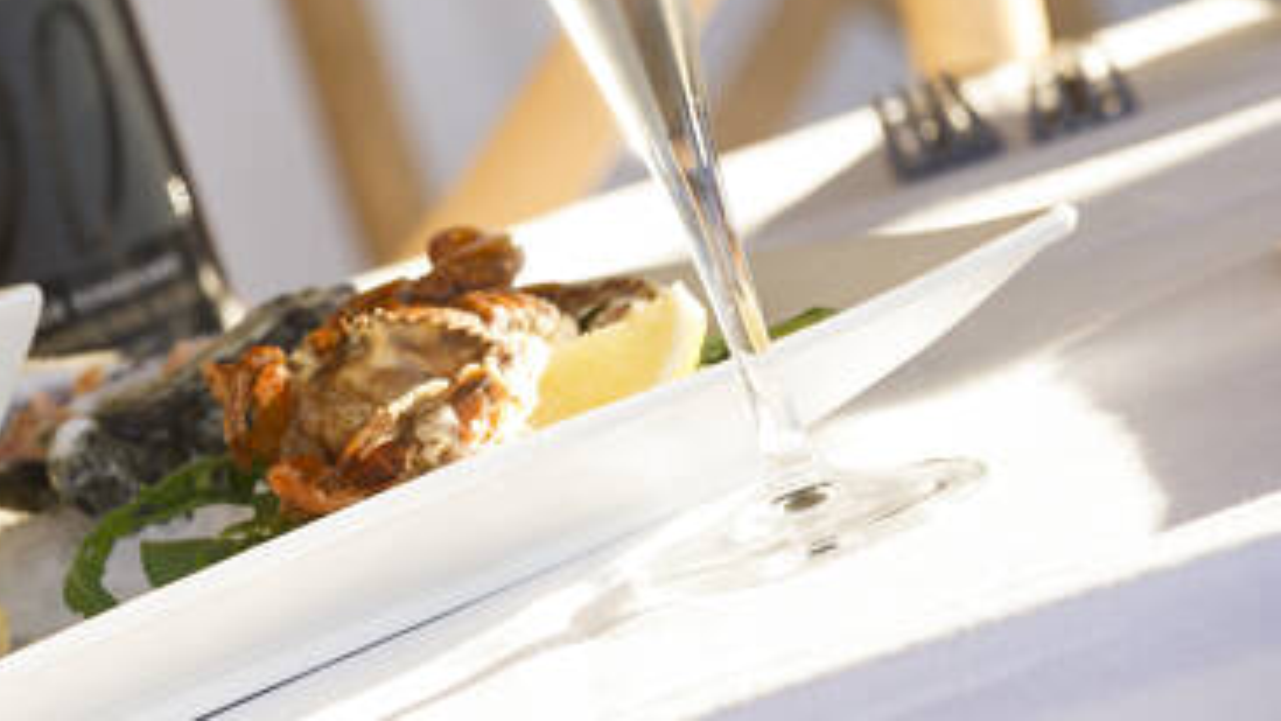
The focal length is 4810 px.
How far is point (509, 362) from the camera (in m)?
0.797
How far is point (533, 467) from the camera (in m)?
0.763
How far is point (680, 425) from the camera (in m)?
0.782
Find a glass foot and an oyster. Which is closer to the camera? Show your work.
Glass foot: pixel (792, 526), depth ≈ 75.0 cm
Oyster: pixel (162, 411), depth ≈ 88.1 cm
Comparison: 75.0 < 88.1
Closer to the camera: glass foot
